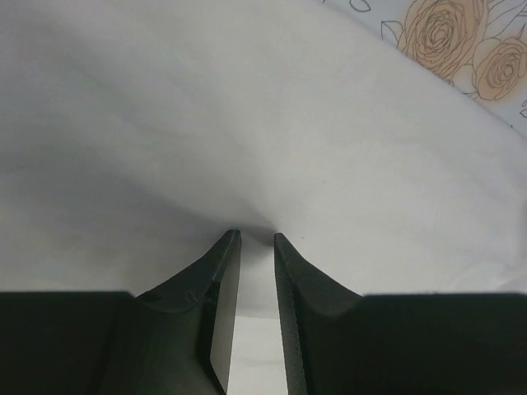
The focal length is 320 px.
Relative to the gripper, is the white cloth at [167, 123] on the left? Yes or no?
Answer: Yes
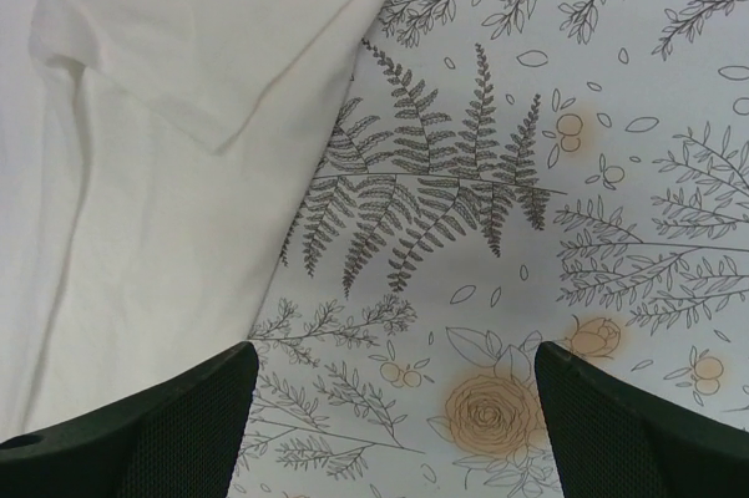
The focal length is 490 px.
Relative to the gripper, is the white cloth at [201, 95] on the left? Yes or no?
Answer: Yes
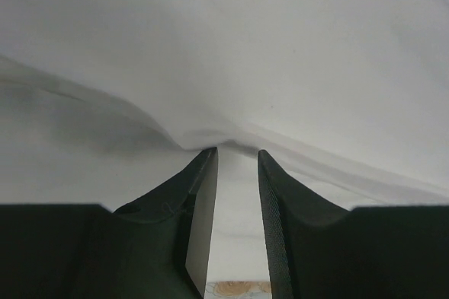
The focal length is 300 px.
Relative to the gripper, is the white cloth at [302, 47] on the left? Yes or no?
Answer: No
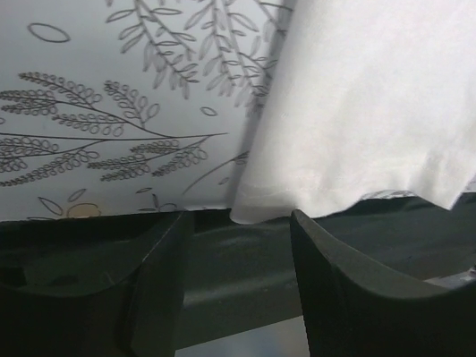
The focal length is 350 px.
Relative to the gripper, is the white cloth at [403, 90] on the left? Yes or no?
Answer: No
